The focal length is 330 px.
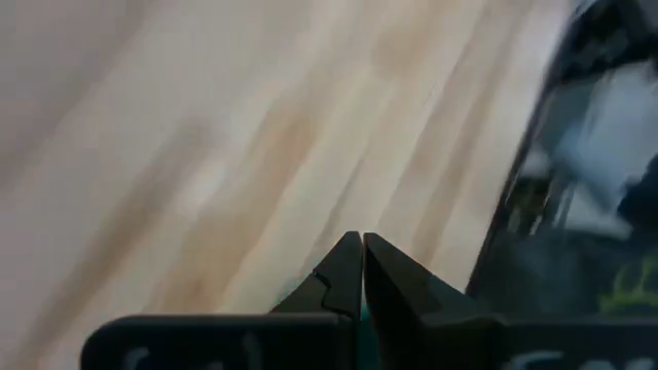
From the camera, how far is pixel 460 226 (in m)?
0.359

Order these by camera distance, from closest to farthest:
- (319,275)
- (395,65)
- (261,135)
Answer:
1. (319,275)
2. (261,135)
3. (395,65)

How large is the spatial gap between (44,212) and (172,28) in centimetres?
13.3

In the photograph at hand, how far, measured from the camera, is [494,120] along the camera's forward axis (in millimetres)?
393

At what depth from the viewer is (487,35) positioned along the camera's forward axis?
38.8cm

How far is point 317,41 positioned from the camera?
26.9cm

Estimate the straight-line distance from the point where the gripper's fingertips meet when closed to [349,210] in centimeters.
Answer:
17.5

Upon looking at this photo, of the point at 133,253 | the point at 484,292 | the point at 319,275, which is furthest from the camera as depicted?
the point at 484,292

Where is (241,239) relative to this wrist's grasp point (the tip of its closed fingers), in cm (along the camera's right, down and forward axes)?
(-7.5, 1.7, 12.7)

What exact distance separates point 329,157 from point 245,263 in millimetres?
106

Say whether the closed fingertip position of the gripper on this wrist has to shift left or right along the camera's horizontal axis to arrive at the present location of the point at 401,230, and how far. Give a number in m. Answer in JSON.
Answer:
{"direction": "right", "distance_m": 0.056}

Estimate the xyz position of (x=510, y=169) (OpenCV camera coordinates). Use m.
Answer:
(0.221, -0.024, 0.410)

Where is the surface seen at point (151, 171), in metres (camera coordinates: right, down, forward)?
(-0.113, -0.011, 0.207)

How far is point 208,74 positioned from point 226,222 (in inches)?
4.01

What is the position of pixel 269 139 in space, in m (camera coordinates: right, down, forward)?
(-0.046, -0.037, 0.248)

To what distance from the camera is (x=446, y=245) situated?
34.8 cm

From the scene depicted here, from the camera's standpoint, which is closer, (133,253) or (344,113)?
(133,253)

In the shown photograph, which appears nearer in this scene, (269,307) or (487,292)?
(269,307)

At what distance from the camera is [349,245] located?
0.094 meters

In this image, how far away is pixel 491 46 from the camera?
15.47 inches

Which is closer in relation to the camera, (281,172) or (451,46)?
(281,172)

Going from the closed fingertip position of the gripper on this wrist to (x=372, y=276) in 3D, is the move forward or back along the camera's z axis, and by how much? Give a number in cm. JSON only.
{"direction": "back", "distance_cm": 2.3}

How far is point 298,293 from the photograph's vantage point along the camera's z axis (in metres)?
0.065

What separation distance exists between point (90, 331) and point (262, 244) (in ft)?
0.367

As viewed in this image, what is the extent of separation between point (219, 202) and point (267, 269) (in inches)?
2.41

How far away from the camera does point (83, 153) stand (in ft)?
0.620

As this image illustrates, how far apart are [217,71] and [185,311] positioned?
16.3cm
